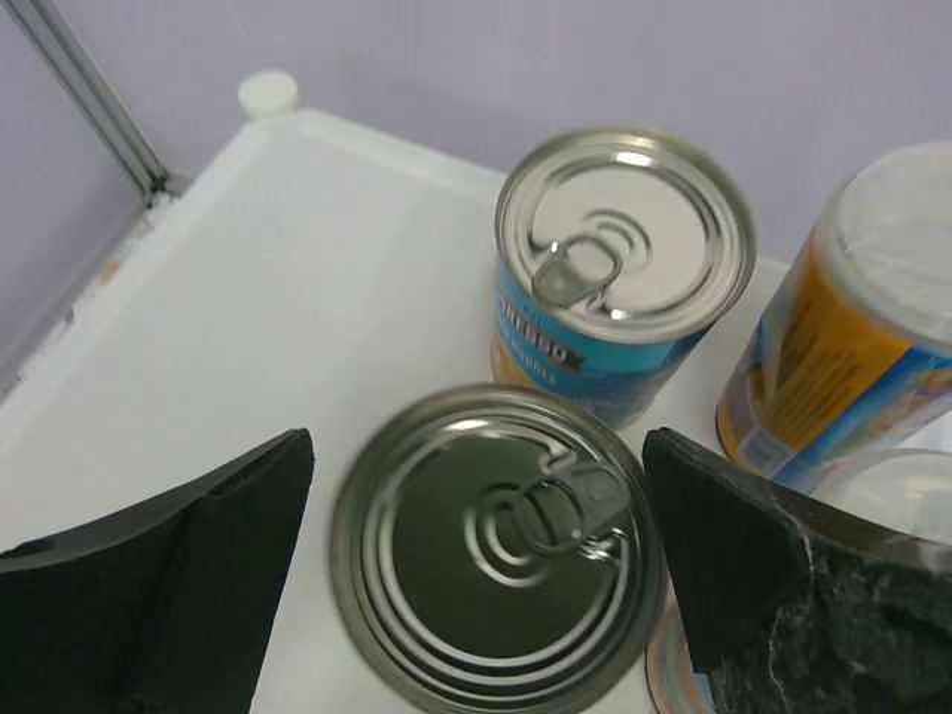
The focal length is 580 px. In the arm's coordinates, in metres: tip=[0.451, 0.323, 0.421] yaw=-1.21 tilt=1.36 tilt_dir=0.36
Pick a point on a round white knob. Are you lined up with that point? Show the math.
Round white knob: pixel (265, 92)
Where the gripper would land, going straight down: (478, 450)
Offset right in the picture ≈ -0.131 m
Offset up in the picture ≈ 0.254 m
Picture right, in the arm's axes = (cos(yaw), sin(yaw)) = (cos(-1.21), sin(-1.21)) = (0.353, -0.936)
Picture up, in the arm's axes = (-sin(yaw), cos(yaw)) = (0.936, 0.353)
Move = offset right × picture right + offset up × picture up = -0.131 × (0.353, -0.936) + 0.254 × (0.936, 0.353) = (0.192, 0.212) m
New position = tip + move = (0.451, 0.323) + (0.192, 0.212) = (0.643, 0.535) m
Distance to move = √(0.192² + 0.212²) = 0.286 m
Lined up (within 0.02 m)? 0.286 ≥ 0.02, so no
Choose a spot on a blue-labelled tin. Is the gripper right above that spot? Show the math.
Blue-labelled tin: pixel (626, 244)
Where the gripper would land, going straight down: (478, 450)
Offset right in the picture ≈ 0.048 m
Offset up in the picture ≈ 0.072 m
Picture right, in the arm's axes = (cos(yaw), sin(yaw)) = (cos(-1.21), sin(-1.21)) = (0.353, -0.936)
Picture up, in the arm's axes = (-sin(yaw), cos(yaw)) = (0.936, 0.353)
Move = offset right × picture right + offset up × picture up = 0.048 × (0.353, -0.936) + 0.072 × (0.936, 0.353) = (0.084, -0.020) m
New position = tip + move = (0.451, 0.323) + (0.084, -0.020) = (0.535, 0.303) m
Distance to move = √(0.084² + (-0.020)²) = 0.086 m
Lined up (within 0.02 m)? 0.086 ≥ 0.02, so no
